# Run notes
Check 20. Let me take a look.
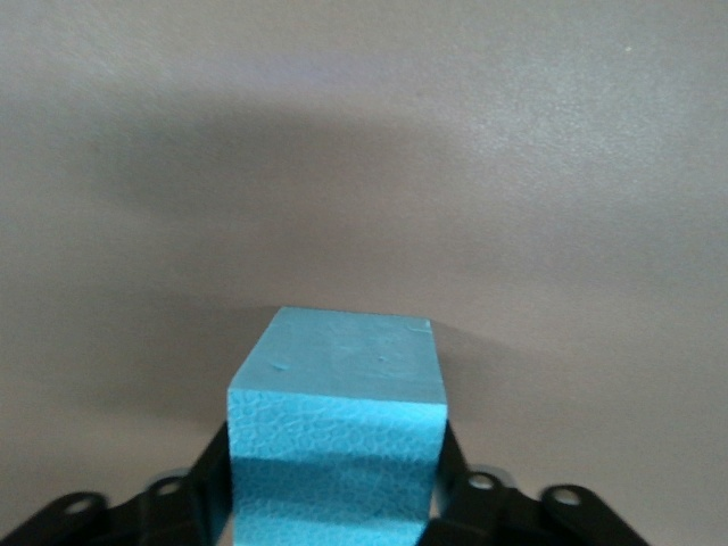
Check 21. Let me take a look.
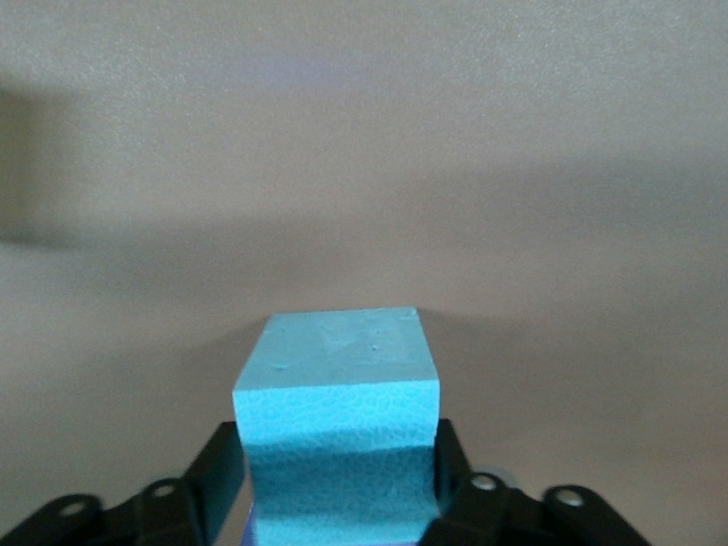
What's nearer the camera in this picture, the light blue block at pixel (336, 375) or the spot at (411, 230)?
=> The light blue block at pixel (336, 375).
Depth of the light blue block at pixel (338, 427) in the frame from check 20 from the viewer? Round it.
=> ~12 cm.
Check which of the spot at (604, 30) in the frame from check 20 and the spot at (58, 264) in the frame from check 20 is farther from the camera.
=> The spot at (58, 264) in the frame from check 20.
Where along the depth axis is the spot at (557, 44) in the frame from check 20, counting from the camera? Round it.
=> ~14 cm.
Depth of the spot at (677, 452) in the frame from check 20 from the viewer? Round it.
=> ~19 cm.
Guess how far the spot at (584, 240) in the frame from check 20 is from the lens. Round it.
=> ~16 cm.
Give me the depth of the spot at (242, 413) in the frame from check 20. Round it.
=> ~12 cm.
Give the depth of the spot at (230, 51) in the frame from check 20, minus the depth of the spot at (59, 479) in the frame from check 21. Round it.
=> -6 cm.
